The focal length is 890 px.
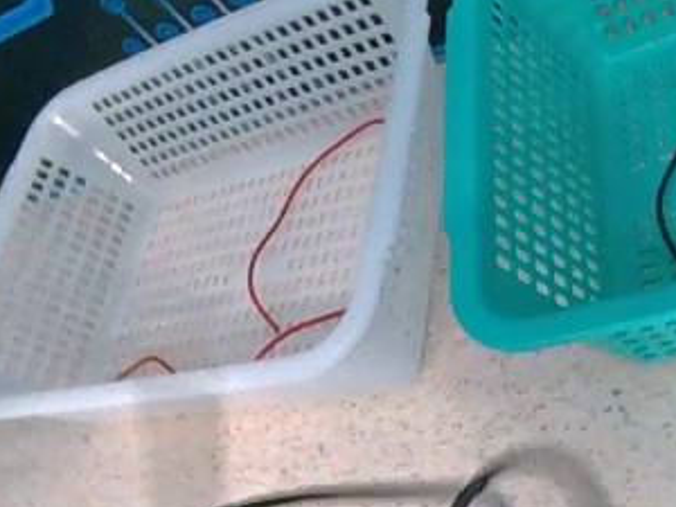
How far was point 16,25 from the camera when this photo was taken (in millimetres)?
689

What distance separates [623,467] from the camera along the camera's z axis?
0.384m

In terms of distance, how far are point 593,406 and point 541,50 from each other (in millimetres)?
191

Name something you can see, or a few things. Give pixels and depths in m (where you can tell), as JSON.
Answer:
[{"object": "white perforated plastic basket", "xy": [194, 386], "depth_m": 0.416}, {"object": "thin red wire", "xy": [282, 215]}]

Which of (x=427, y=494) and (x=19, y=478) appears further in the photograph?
(x=19, y=478)

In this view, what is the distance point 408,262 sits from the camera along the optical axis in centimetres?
45.7

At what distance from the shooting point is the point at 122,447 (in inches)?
23.28

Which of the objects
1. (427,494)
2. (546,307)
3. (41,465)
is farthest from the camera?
(41,465)

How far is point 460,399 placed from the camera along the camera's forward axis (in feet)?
1.488

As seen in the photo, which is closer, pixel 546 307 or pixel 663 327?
pixel 663 327

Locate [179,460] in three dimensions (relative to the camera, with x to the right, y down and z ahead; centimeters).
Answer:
(-9.9, 13.0, 55.3)

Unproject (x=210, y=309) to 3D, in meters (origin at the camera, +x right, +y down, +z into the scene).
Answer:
(-0.085, 0.038, 0.598)

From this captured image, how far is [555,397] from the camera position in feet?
1.381

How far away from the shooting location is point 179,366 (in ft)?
1.932

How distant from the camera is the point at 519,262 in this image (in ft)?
1.237

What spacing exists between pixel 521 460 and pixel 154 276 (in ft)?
1.112

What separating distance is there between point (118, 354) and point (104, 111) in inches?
7.04

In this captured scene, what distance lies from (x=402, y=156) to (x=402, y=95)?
39mm
